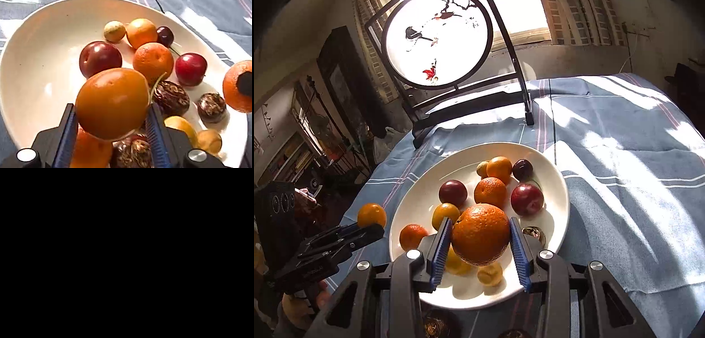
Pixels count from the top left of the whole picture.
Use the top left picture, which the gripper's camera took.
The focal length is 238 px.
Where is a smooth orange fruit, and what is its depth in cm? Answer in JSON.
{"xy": [111, 99], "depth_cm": 10.3}
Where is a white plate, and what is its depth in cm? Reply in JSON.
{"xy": [33, 53], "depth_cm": 22.4}
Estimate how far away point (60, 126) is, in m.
0.097
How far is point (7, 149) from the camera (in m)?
0.159
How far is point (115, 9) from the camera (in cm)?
30.5
